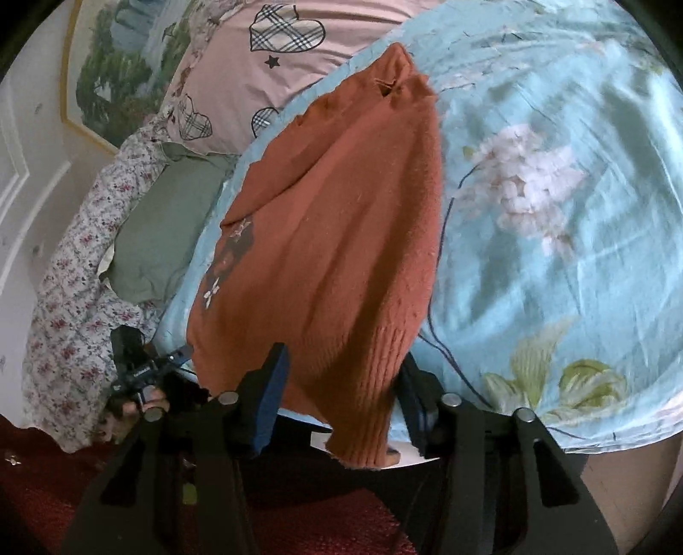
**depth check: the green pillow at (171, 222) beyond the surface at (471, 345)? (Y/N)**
Y.

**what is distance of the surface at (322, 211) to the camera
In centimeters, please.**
It's roughly 21.7 cm from the lens.

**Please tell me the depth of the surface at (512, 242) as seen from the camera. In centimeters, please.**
Estimated at 8.2 cm.

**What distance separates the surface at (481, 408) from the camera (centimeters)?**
Depth: 7.4 cm.

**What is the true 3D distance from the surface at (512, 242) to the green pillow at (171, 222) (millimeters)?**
About 864 mm.

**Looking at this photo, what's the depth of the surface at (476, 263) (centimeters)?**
Roughly 9.1 cm.

